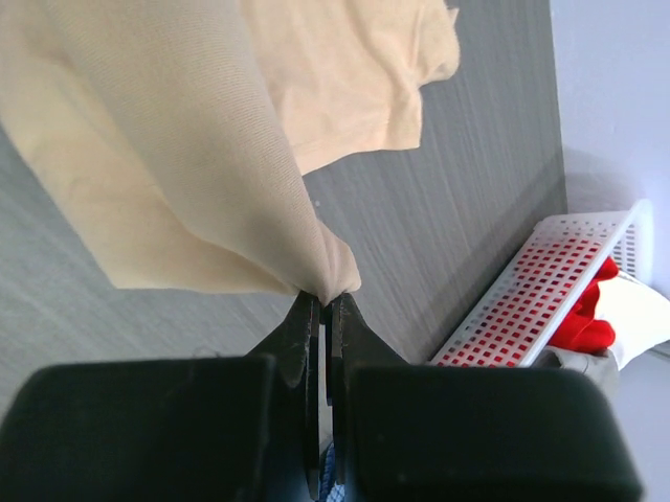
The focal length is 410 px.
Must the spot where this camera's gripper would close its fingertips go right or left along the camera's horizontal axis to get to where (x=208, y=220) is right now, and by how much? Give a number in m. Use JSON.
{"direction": "left", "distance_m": 0.038}

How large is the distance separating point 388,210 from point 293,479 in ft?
0.998

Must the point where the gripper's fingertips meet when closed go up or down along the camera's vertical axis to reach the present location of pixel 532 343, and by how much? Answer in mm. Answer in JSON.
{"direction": "down", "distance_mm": 69}

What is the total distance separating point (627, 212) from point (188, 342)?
0.442m

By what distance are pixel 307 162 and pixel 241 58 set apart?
159 mm

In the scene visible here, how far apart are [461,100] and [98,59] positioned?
0.328 m

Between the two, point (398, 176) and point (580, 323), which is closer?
point (398, 176)

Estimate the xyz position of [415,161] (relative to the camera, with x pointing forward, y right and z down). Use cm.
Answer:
(35.6, 6.8, -7.7)

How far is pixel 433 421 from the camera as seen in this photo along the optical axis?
32 mm

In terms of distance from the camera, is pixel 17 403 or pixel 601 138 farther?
pixel 601 138

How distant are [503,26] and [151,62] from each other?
0.370m

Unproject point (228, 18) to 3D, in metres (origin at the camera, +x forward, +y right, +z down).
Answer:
(0.122, -0.033, -0.070)

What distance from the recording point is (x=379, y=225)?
13.88 inches

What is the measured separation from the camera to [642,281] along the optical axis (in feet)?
1.729

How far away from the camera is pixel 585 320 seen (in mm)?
423

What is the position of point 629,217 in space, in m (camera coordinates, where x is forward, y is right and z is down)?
(0.419, 0.303, -0.035)

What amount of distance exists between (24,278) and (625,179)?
0.572 m

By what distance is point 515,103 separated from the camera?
0.420 m

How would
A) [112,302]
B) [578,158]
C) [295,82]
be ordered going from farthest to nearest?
[578,158]
[295,82]
[112,302]

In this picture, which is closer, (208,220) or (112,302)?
(208,220)

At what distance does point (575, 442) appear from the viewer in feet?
0.100

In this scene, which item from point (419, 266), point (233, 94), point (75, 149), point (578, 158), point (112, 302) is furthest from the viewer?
point (578, 158)

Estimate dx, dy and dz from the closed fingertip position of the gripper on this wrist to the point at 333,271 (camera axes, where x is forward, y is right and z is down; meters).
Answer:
(-0.015, 0.002, -0.011)

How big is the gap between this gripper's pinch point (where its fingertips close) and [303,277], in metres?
0.022

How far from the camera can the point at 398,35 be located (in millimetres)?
281

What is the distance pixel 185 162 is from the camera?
12.1cm

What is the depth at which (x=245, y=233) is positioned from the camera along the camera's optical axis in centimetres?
13.4
